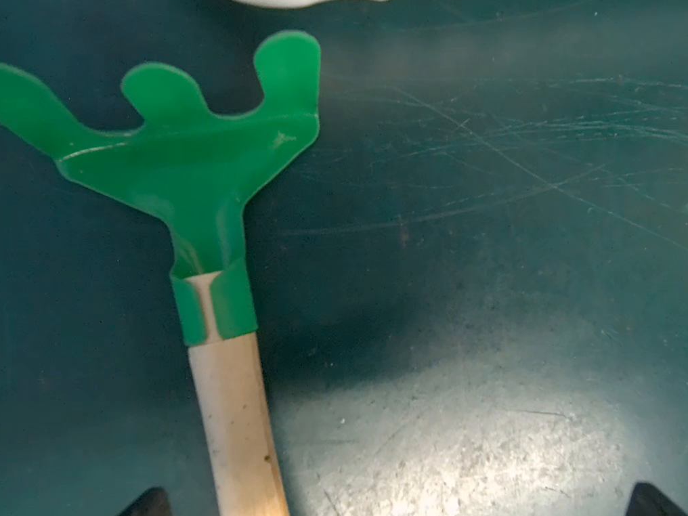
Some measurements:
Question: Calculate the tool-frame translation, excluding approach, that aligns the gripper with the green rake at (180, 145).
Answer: 6.2 centimeters left; 4.7 centimeters up

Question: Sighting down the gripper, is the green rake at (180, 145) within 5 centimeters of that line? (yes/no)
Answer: No

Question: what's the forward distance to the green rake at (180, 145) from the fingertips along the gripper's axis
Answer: 5.9 centimeters

